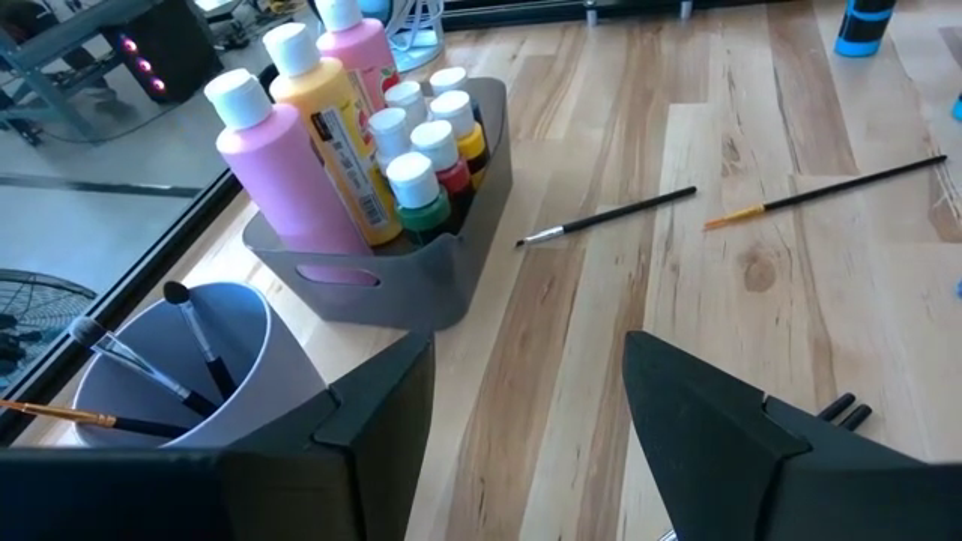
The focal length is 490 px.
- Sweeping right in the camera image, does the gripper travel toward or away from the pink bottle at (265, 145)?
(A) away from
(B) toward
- A
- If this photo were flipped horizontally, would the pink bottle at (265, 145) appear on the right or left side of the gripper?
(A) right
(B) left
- A
